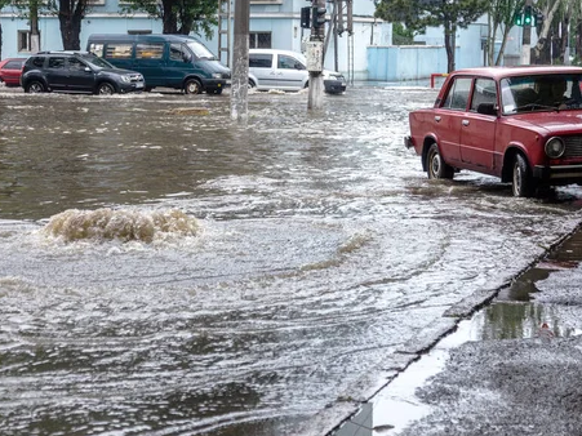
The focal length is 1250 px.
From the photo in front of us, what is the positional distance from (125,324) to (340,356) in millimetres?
1466

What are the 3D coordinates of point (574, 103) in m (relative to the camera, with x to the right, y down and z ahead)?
(3.12, -1.26, 13.71)

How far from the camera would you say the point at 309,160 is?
18337 mm

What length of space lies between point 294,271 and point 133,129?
54.0 feet

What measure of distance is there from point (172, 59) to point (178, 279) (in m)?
36.2

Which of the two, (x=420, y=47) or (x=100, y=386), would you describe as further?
(x=420, y=47)

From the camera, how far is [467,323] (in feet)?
23.9

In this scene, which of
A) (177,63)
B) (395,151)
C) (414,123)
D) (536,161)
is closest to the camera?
(536,161)

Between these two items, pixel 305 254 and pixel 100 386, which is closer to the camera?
pixel 100 386

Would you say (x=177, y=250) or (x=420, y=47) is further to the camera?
(x=420, y=47)

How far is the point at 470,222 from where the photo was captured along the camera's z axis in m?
11.6

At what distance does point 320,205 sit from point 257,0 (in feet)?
142

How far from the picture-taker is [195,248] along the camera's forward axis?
10068 millimetres

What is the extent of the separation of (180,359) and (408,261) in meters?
3.36

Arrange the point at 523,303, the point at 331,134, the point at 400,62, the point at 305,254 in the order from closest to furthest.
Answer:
the point at 523,303
the point at 305,254
the point at 331,134
the point at 400,62

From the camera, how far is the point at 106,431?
17.1 feet

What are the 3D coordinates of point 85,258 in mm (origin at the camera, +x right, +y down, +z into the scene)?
(-1577, 312, 9610)

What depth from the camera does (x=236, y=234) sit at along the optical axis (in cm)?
1085

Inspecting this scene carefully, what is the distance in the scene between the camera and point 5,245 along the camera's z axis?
1018cm

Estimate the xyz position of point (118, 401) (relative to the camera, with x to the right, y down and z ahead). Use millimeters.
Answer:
(-784, 834, 5674)

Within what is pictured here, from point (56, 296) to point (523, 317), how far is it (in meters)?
3.00

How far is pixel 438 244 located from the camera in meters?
10.3

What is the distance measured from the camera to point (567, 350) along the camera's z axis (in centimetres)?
659
